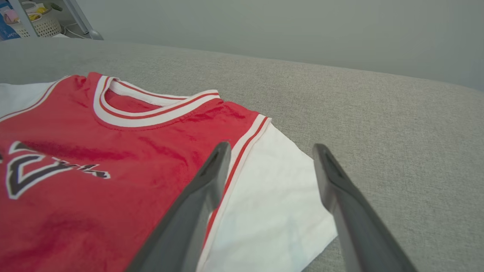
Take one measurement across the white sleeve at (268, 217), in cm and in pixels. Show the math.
Actual span ~ 8.6 cm
Edges: (228, 200), (328, 243)
Apparent span = sqrt((328 - 228)**2 + (243 - 200)**2) = 109 px
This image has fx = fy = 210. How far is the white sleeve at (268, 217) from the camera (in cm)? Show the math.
Depth = focal length * actual span / apparent span = 210 * 8.6 / 109 = 16.6 cm
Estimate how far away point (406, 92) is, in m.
0.288
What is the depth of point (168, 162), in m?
0.189
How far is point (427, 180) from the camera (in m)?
0.195
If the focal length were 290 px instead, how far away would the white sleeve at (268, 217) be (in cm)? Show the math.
Depth = focal length * actual span / apparent span = 290 * 8.6 / 109 = 22.9 cm
